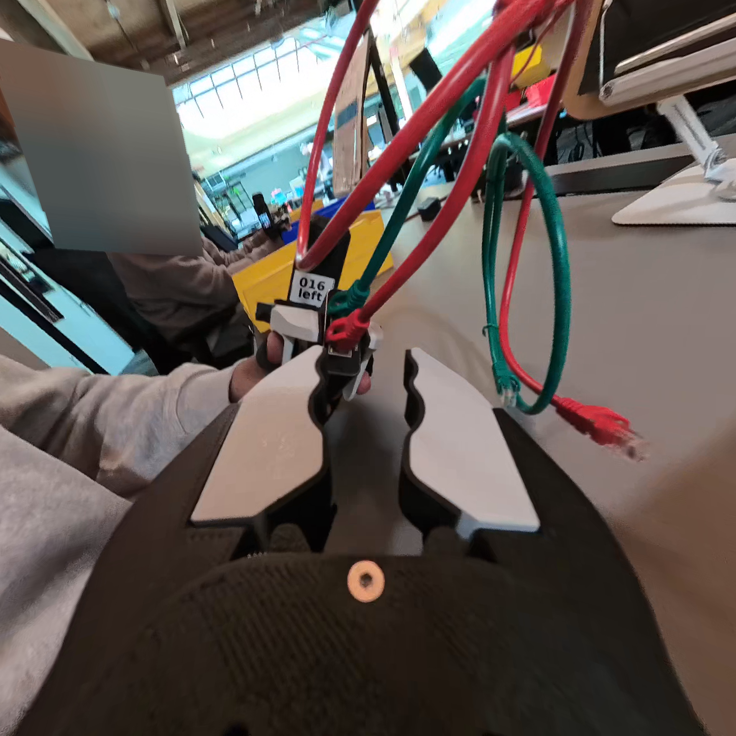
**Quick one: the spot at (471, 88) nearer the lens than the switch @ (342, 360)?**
yes

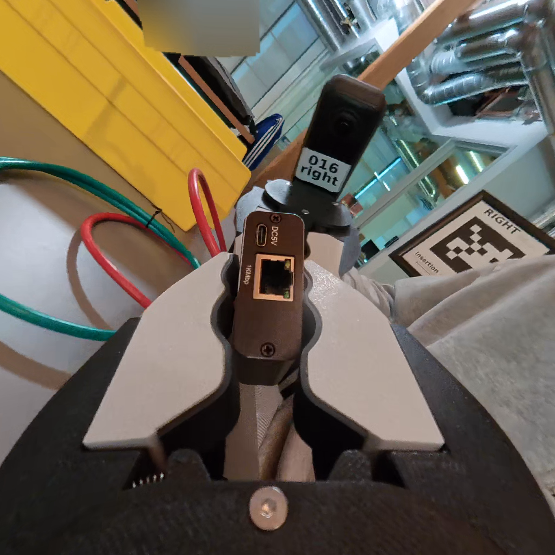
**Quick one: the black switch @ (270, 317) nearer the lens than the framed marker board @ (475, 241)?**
yes

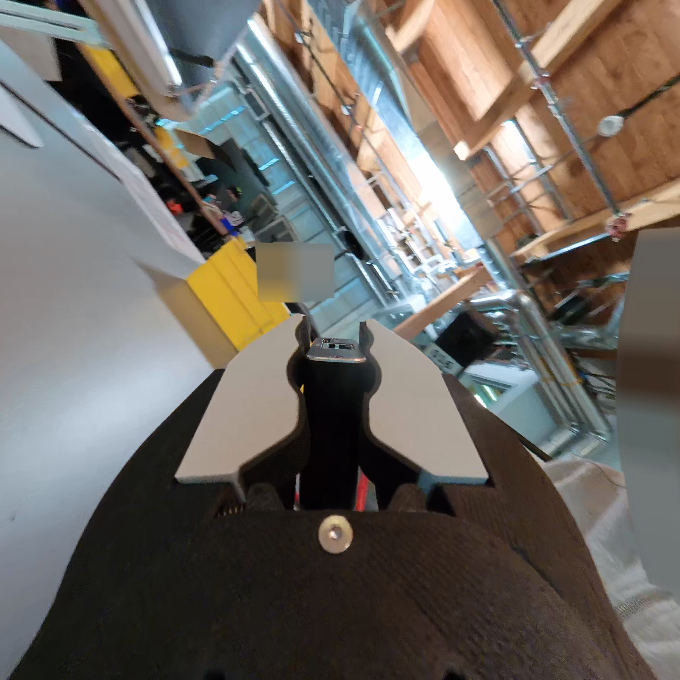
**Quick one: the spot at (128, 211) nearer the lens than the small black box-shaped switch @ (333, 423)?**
no

